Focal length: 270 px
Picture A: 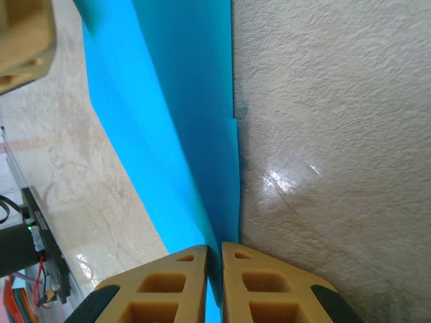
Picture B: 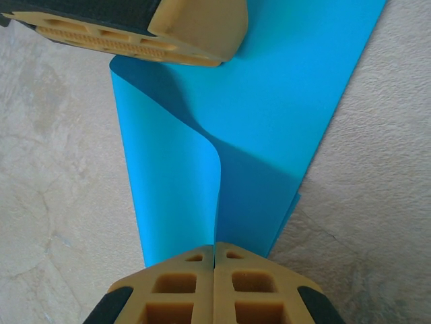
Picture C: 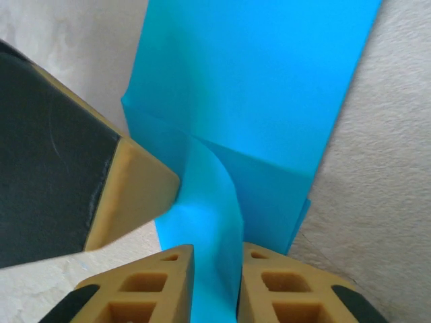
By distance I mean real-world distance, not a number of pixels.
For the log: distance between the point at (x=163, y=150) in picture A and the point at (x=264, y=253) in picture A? Approximately 1.9 inches
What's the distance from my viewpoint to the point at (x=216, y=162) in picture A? Approximately 3.3 inches
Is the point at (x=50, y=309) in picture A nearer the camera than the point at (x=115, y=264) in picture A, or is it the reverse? The point at (x=115, y=264) in picture A
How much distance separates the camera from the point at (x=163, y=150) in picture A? Approximately 3.8 inches
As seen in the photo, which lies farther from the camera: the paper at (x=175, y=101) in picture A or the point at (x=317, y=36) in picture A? The paper at (x=175, y=101) in picture A
